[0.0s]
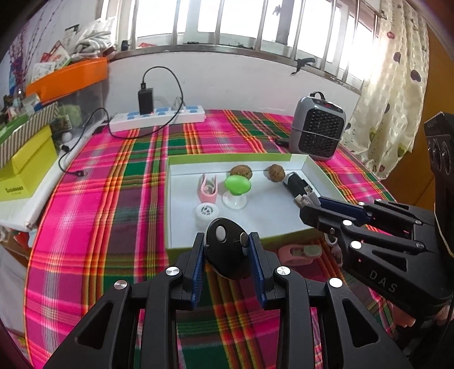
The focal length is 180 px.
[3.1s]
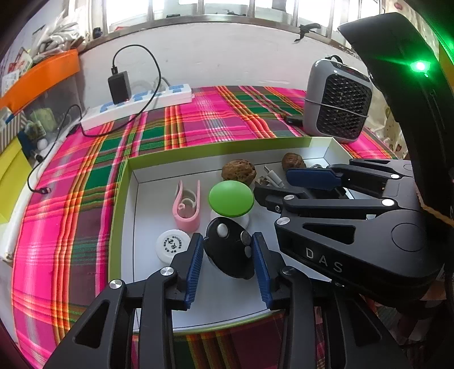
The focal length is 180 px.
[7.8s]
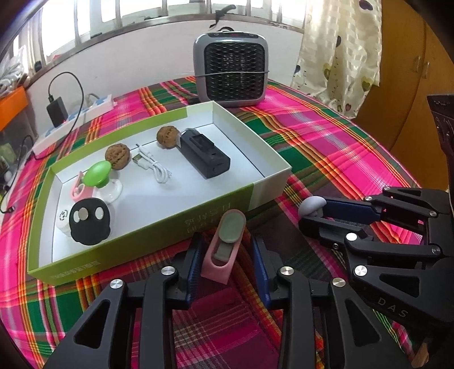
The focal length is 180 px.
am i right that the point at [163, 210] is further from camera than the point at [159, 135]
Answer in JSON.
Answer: {"estimate": false}
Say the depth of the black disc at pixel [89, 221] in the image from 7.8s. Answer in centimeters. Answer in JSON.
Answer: {"estimate_cm": 10.9}
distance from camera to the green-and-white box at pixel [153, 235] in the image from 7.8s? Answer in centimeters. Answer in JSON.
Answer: {"estimate_cm": 10.1}
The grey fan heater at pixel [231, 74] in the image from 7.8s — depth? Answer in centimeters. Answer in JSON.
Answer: {"estimate_cm": 21.7}
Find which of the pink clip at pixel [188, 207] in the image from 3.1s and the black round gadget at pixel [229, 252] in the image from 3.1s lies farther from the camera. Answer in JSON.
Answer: {"estimate": "pink clip"}
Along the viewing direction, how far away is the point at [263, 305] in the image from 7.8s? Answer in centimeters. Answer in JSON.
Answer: {"estimate_cm": 9.7}
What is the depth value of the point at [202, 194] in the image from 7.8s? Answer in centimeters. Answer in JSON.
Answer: {"estimate_cm": 15.3}
